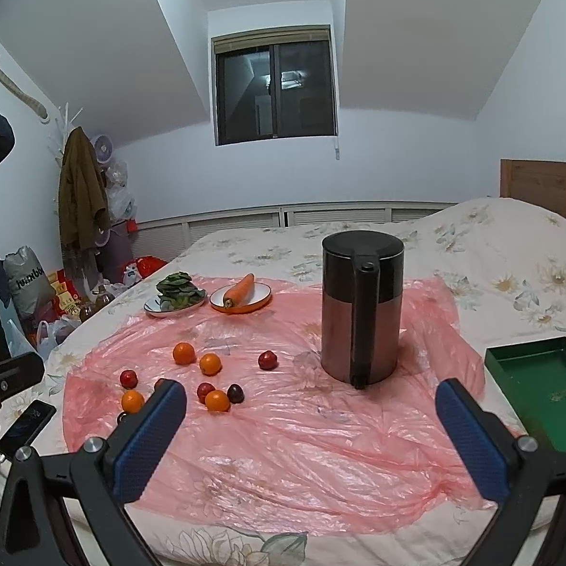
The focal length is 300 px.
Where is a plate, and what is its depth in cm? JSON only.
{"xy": [262, 292], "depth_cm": 81.6}
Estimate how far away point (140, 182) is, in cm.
204.6
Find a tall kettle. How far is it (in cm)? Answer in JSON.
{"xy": [363, 264], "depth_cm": 36.0}
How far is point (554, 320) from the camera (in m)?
0.559
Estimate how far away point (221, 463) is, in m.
0.308
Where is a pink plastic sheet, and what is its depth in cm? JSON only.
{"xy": [318, 456], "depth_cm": 31.9}
